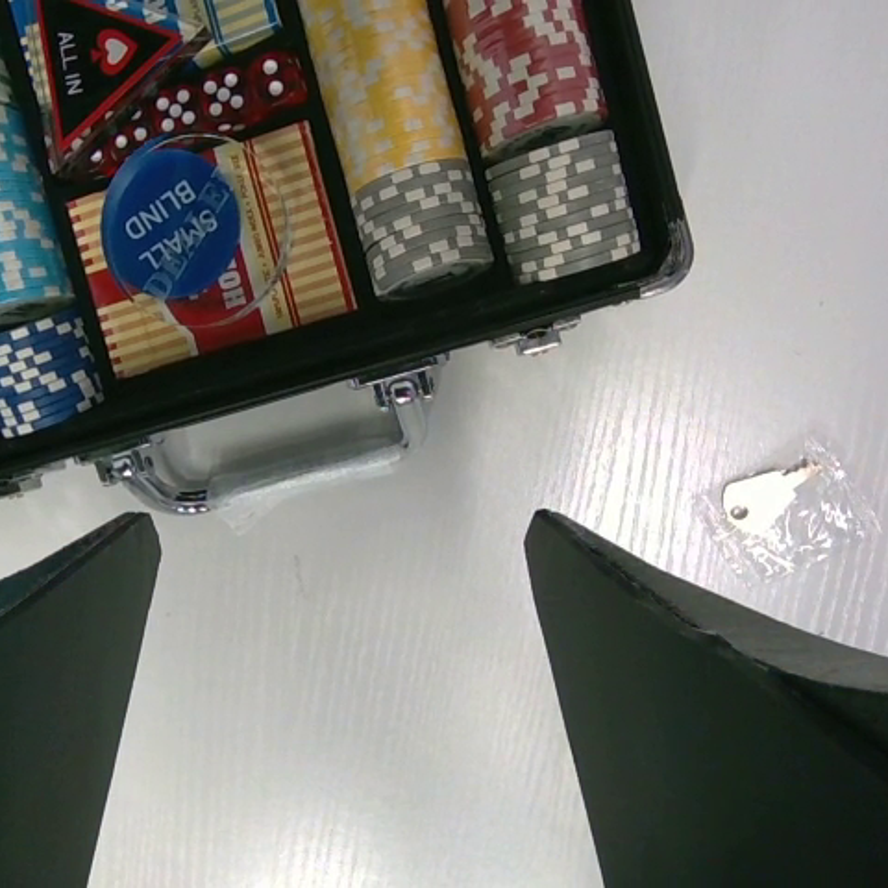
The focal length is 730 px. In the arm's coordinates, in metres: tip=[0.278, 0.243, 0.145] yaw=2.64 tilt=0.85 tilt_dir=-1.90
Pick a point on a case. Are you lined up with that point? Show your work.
Case: pixel (383, 346)
Spot straight below the gripper: (407, 474)
Gap right in the picture ≈ -0.003 m
Gap up in the picture ≈ 0.045 m
Picture right, in the arm's axes = (cos(yaw), sin(yaw)) = (cos(2.64), sin(2.64)) = (-0.877, 0.481)
Picture up, in the arm's axes = (-sin(yaw), cos(yaw)) = (-0.481, -0.877)
Move = gap right · picture right + gap up · picture up = -0.003 · (-0.877, 0.481) + 0.045 · (-0.481, -0.877) = (-0.019, -0.041) m
Goal = tip + move = (0.278, 0.243) + (-0.019, -0.041) = (0.259, 0.202) m
Distance to move = √((-0.019)² + (-0.041)²) = 0.045 m
Lined up (within 0.02 m)? 0.045 ≥ 0.02, so no
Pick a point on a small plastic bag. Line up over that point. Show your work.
Small plastic bag: pixel (783, 518)
Spot straight below the gripper: (407, 474)
Gap right in the picture ≈ 0.132 m
Gap up in the picture ≈ -0.014 m
Picture right, in the arm's axes = (cos(yaw), sin(yaw)) = (cos(2.64), sin(2.64)) = (-0.877, 0.481)
Picture up, in the arm's axes = (-sin(yaw), cos(yaw)) = (-0.481, -0.877)
Move = gap right · picture right + gap up · picture up = 0.132 · (-0.877, 0.481) + (-0.014) · (-0.481, -0.877) = (-0.109, 0.076) m
Goal = tip + move = (0.278, 0.243) + (-0.109, 0.076) = (0.169, 0.319) m
Distance to move = √((-0.109)² + 0.076²) = 0.133 m
Lined up to begin with (within 0.02 m)? 0.133 ≥ 0.02, so no
